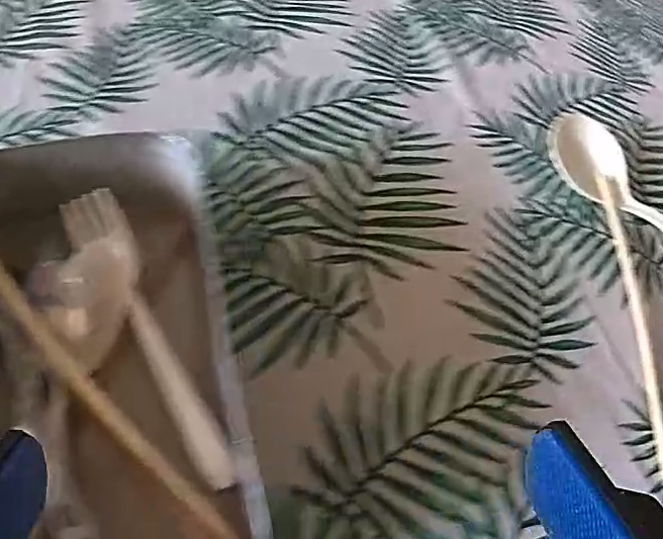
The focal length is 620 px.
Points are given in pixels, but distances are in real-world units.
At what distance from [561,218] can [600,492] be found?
28.6 cm

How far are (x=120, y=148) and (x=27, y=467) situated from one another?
19.6cm

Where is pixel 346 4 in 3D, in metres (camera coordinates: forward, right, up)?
(0.459, 0.014, 0.208)

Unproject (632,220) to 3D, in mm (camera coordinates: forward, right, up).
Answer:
(363, 192, 30)

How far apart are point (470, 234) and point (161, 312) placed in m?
0.170

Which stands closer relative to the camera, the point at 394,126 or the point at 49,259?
the point at 49,259

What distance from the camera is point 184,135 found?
0.349 m

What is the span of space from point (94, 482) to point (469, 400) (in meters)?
0.168

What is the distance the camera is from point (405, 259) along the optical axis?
1.048ft

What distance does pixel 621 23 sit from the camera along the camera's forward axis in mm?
526

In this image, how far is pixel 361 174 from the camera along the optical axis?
0.348m

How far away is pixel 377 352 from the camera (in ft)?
0.939

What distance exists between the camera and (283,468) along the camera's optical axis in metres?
0.247

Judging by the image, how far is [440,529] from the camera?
0.241 meters

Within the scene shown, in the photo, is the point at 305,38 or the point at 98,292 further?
the point at 305,38

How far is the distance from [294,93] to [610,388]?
0.257m

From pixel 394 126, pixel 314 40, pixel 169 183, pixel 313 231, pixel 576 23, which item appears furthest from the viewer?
pixel 576 23

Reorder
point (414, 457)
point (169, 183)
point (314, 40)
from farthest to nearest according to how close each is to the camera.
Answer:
point (314, 40) > point (169, 183) > point (414, 457)

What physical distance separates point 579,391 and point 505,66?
26.2 centimetres

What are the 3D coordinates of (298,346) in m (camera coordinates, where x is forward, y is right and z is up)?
(0.282, -0.015, -0.035)

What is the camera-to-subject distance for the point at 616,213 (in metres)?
0.347

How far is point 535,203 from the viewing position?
0.358 m
